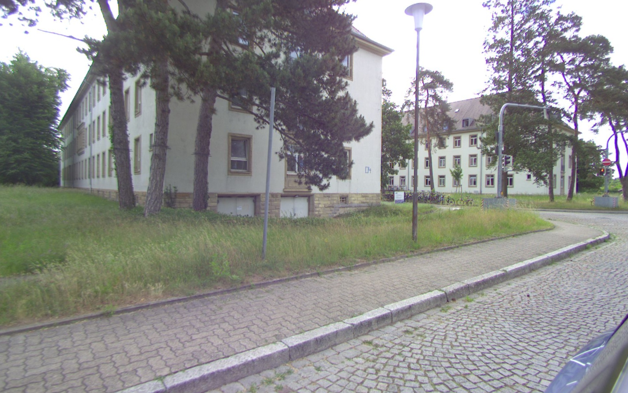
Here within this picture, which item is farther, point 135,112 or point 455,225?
point 135,112

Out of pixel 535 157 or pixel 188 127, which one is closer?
pixel 188 127

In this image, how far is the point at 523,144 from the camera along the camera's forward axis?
32756mm

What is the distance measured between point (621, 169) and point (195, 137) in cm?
4088

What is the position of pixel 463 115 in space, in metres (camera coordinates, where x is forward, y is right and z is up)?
(66.58, 28.53, 14.82)

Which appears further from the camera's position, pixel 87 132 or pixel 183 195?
pixel 87 132

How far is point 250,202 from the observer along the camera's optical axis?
799 inches

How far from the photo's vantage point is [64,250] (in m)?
5.15

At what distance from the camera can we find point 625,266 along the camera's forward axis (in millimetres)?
7213

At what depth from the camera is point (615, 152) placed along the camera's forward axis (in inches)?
1182

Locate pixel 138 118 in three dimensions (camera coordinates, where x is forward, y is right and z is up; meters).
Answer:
(20.34, -10.57, 4.53)

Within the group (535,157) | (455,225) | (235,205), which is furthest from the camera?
(535,157)

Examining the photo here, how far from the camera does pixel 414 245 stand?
304 inches

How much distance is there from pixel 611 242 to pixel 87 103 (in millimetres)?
43725

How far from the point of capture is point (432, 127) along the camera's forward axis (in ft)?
183

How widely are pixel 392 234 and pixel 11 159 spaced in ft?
146

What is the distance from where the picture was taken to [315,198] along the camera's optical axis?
75.8 feet

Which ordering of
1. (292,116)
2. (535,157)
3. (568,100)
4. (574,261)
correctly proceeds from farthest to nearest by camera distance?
(568,100) > (535,157) > (292,116) > (574,261)

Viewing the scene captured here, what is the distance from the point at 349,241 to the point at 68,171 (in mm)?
59920

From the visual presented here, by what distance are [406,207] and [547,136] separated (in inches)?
650

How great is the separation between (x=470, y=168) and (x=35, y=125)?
212 ft

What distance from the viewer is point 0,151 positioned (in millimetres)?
34682

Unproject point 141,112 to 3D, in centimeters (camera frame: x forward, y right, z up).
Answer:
(1980, -1011, 474)
